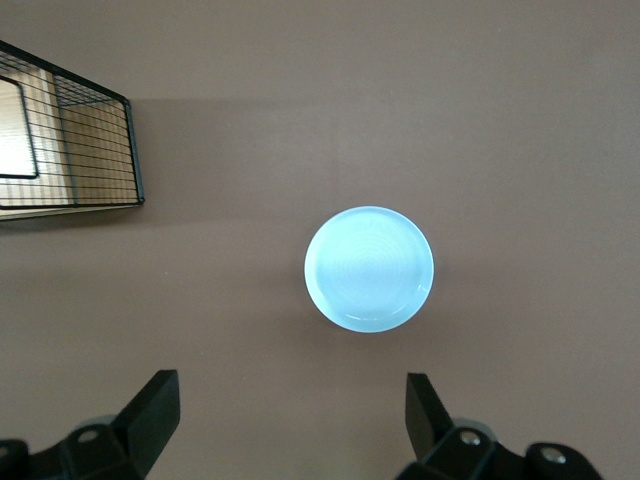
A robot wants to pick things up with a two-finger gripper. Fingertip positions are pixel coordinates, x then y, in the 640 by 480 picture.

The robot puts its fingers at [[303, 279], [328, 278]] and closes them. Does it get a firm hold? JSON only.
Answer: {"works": true}

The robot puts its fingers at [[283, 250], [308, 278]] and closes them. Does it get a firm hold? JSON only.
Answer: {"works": false, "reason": "finger_hits_object"}

